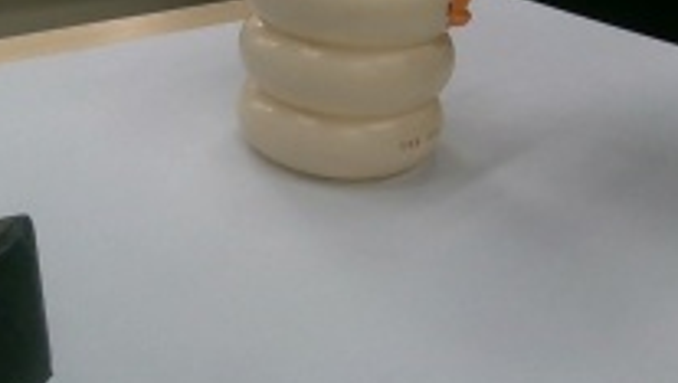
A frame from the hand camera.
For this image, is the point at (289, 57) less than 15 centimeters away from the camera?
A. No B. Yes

A.

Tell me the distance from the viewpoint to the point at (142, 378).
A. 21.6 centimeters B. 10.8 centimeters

A.

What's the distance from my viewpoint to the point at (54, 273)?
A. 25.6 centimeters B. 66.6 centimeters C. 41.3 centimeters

A.

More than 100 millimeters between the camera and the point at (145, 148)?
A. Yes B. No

A.

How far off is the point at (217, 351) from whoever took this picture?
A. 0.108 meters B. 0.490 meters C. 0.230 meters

C.

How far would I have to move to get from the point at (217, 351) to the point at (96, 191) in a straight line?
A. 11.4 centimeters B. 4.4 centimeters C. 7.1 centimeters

A.

